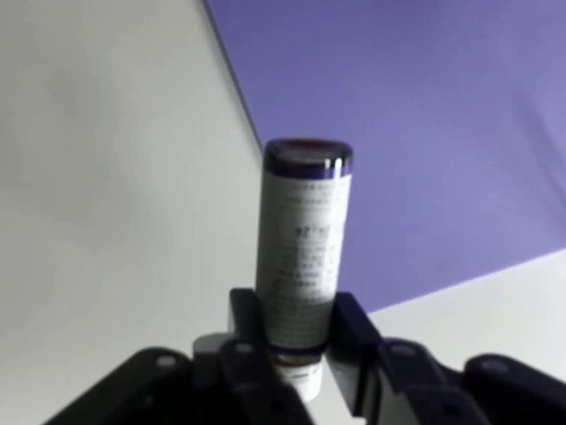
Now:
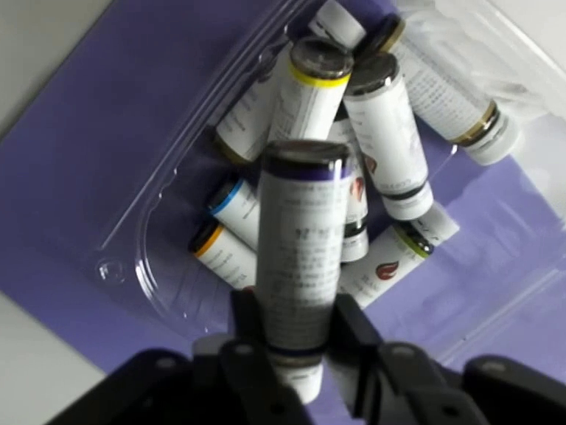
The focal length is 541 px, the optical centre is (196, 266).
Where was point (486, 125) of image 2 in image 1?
out of view
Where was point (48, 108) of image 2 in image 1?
out of view
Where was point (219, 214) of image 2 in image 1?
out of view
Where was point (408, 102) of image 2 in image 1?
out of view
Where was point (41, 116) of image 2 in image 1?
out of view
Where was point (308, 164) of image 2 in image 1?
moved
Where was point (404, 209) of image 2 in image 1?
out of view
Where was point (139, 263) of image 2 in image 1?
out of view
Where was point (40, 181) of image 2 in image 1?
out of view
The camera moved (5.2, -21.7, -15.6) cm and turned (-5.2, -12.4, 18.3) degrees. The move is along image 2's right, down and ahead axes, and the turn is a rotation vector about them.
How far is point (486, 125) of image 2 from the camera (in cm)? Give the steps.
Match in image 1: out of view, so can't triangulate
Depth by eye ≈ 23.1 cm
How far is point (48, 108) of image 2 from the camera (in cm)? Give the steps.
Match in image 1: out of view, so can't triangulate
Depth by eye ≈ 27.4 cm
